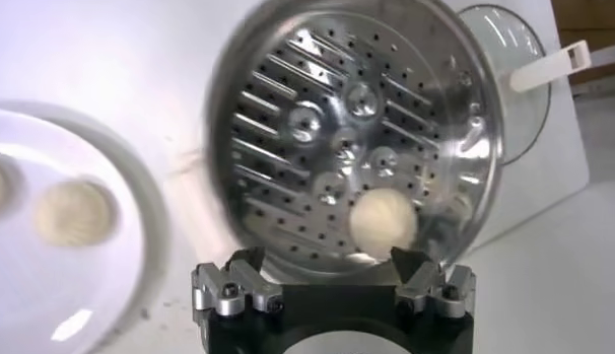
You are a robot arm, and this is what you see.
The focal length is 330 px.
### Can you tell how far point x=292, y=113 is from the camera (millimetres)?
350

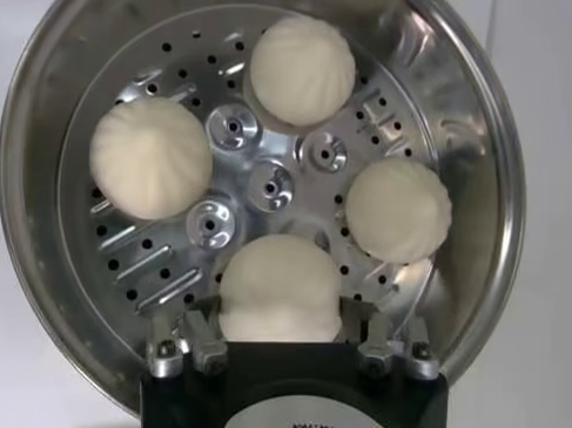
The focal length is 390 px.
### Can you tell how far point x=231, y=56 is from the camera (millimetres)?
288

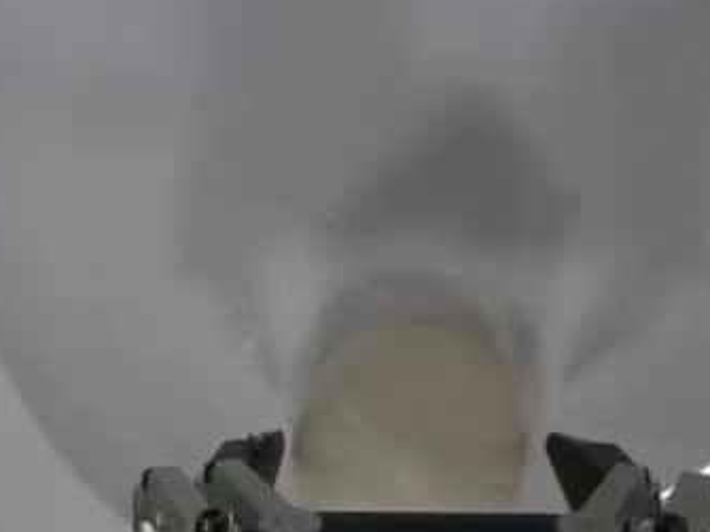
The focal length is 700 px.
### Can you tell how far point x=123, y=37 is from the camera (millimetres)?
238

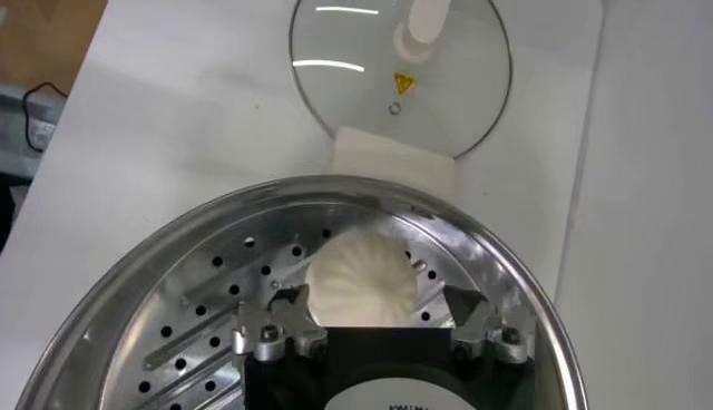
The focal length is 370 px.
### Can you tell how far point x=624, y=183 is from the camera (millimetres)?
398

